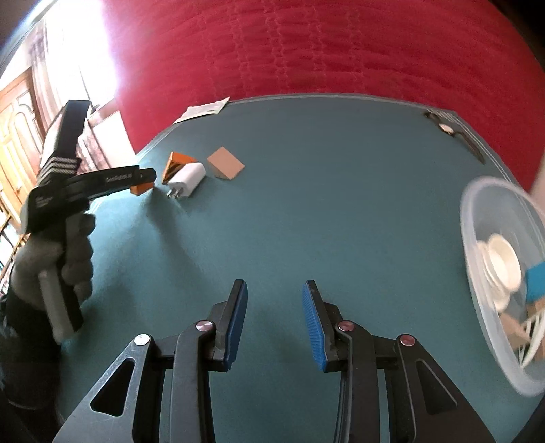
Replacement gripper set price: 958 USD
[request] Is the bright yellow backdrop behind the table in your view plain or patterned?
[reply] The backdrop is red, not yellow.
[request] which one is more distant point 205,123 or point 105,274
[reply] Point 205,123
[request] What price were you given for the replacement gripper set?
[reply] 958 USD
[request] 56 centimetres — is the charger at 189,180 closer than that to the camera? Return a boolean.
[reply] True
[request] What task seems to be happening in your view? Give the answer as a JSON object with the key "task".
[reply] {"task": "using a hand-held gripper to reach for or handle small items on a table"}
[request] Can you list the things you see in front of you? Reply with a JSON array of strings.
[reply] ["teal tabletop", "white plug-in charger", "orange blocks", "tan block", "sheet of paper", "dark hand tool", "translucent bin of assorted items", "black gripper held by a gloved hand", "red wall or backdrop"]
